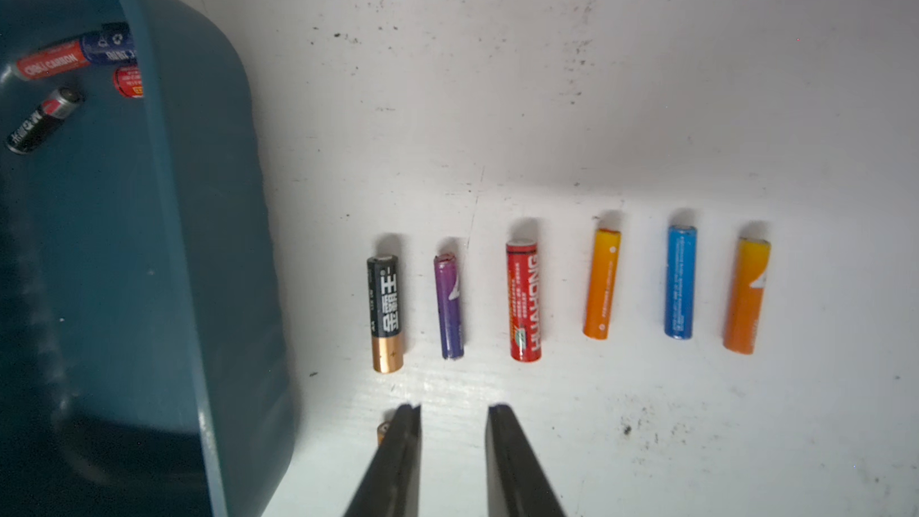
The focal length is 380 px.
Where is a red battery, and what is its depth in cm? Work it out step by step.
Pixel: (523, 264)
Edges: (522, 240), (527, 362)
Size in pixels = sqrt((527 - 522)^2 + (362 - 240)^2) = 122 px
True size ≈ 4.8 cm
Depth = focal length * true size / size in pixels = 380 * 4.8 / 122 = 15.0 cm
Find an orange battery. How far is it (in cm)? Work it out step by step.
Pixel: (752, 262)
Edges: (738, 352), (755, 239)
Size in pixels = sqrt((755 - 738)^2 + (352 - 239)^2) = 114 px
True size ≈ 4.3 cm
Depth = focal length * true size / size in pixels = 380 * 4.3 / 114 = 14.3 cm
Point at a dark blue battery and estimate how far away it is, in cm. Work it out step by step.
Pixel: (680, 234)
Edges: (677, 338), (683, 225)
Size in pixels = sqrt((683 - 677)^2 + (338 - 225)^2) = 113 px
True size ≈ 4.3 cm
Depth = focal length * true size / size in pixels = 380 * 4.3 / 113 = 14.5 cm
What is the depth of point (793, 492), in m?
0.163
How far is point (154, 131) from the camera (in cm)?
10.9
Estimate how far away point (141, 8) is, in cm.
10.7
